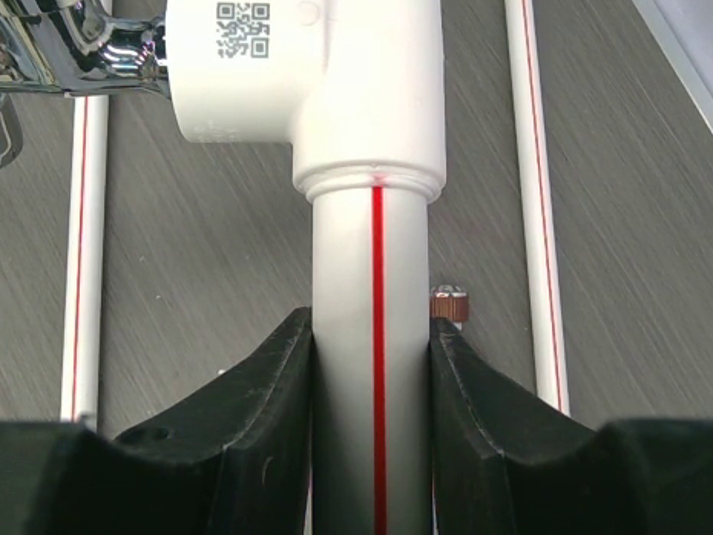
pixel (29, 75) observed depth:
5.0in
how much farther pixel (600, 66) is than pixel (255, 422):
19.0in
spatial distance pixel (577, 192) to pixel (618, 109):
3.8in
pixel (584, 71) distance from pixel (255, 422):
22.6in
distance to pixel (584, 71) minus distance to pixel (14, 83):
17.0in
